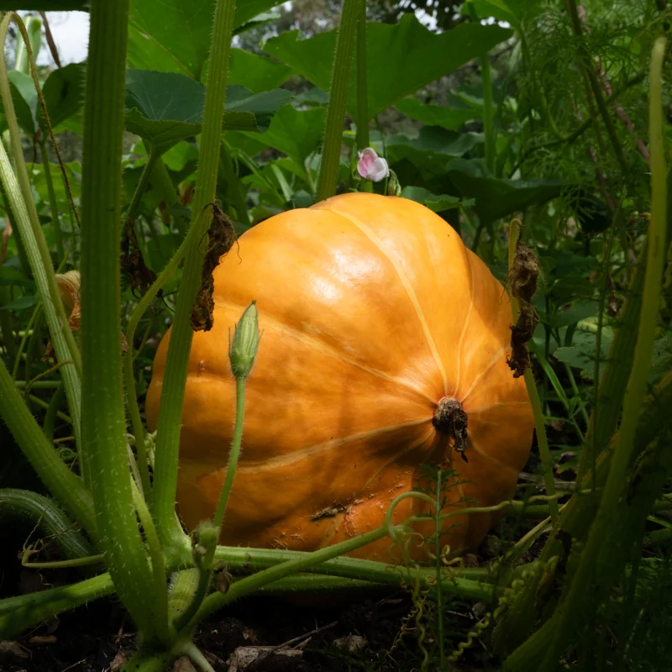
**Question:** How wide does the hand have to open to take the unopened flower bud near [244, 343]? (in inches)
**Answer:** 0.8

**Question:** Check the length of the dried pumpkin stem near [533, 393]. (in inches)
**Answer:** 9.0

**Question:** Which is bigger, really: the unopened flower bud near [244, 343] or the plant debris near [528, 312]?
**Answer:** plant debris

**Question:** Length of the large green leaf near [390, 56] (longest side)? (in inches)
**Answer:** 11.1

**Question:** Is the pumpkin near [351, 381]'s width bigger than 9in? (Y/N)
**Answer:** Y

